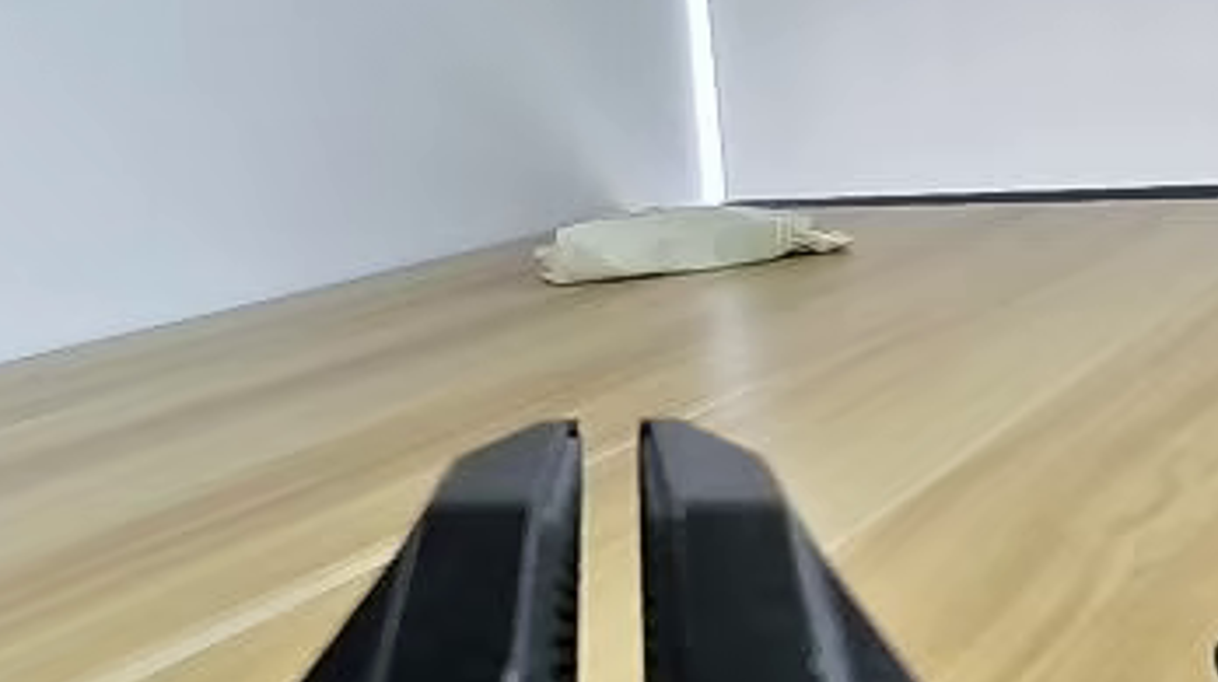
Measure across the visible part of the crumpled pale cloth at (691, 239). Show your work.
Real size ≈ 20.3 cm
Opposite edges: (536, 256), (818, 226)
Size in the image = √((818 - 536)² + (256 - 226)²) = 284 px
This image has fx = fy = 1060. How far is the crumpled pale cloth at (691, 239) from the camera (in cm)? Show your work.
Distance from the camera = focal length · real size / size in the image = 1060 · 20.3 / 284 = 75.8 cm
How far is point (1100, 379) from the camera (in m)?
0.424
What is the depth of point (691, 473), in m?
0.079
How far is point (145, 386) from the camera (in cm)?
57.6
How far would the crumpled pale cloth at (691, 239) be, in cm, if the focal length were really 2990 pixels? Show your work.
Distance from the camera = focal length · real size / size in the image = 2990 · 20.3 / 284 = 213.7 cm
